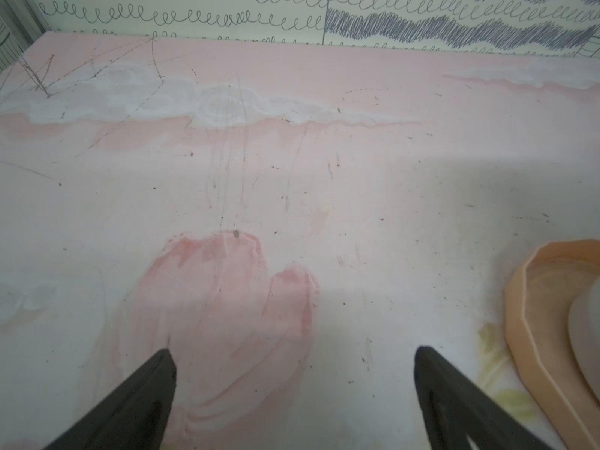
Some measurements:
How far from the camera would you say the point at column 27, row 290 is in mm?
146
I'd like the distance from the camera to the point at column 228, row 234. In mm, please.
176
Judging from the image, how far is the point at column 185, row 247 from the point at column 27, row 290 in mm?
90
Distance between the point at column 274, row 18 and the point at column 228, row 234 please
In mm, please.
320
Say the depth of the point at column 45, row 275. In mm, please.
152
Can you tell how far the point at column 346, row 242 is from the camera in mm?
180
